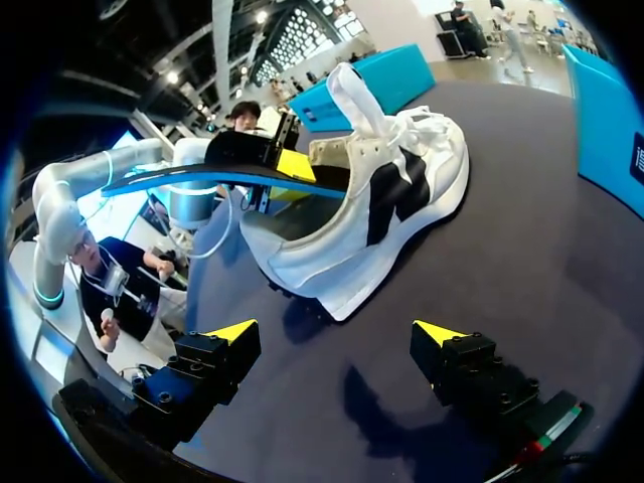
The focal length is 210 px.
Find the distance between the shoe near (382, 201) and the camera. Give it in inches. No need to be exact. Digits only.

6

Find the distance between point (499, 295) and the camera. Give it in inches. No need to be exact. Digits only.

5

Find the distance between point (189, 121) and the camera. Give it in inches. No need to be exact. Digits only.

177

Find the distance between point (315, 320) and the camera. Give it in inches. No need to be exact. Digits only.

9

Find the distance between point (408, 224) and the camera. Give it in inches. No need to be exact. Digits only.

7

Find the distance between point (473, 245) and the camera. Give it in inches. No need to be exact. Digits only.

7

